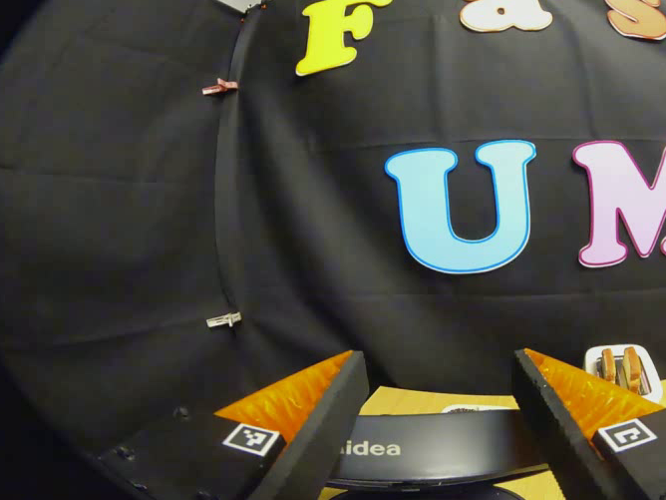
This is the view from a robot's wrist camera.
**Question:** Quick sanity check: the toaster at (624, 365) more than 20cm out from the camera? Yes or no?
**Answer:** yes

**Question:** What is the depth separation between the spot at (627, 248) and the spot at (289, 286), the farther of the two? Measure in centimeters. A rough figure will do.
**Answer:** 38cm

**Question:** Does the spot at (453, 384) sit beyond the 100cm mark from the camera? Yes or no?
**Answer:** no

